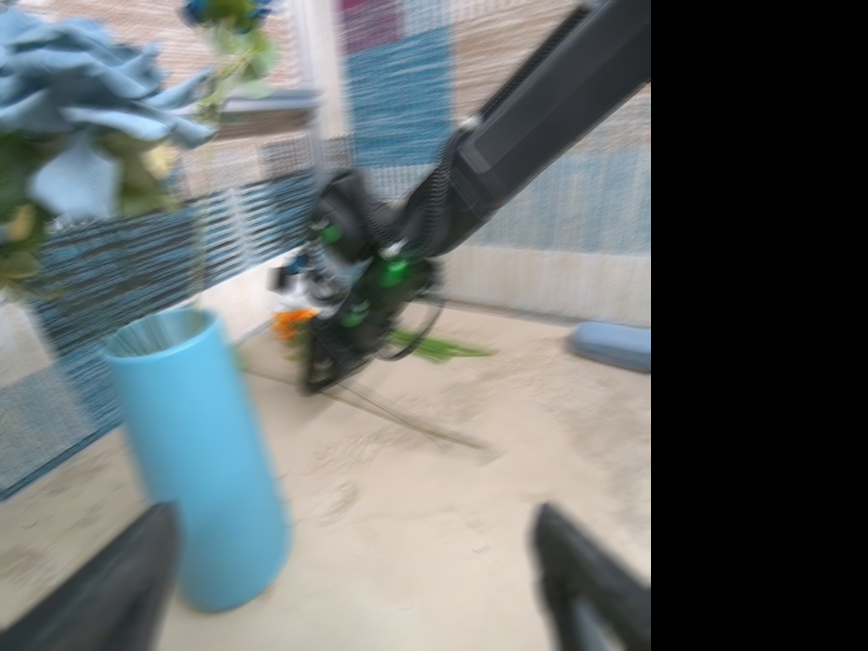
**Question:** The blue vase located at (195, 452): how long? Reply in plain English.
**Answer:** About 21.9 centimeters, I think.

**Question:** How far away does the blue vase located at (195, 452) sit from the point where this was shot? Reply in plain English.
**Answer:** It's 23.8 centimeters away.

